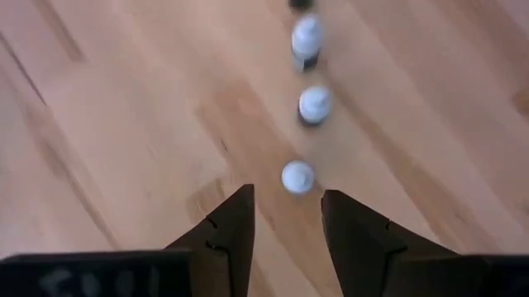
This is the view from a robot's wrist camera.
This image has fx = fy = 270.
The estimated width of the small bottle located at column 307, row 33 is 17 millimetres.
The tiny white-capped bottle located at column 298, row 173 appears at a camera distance of 141 millimetres.
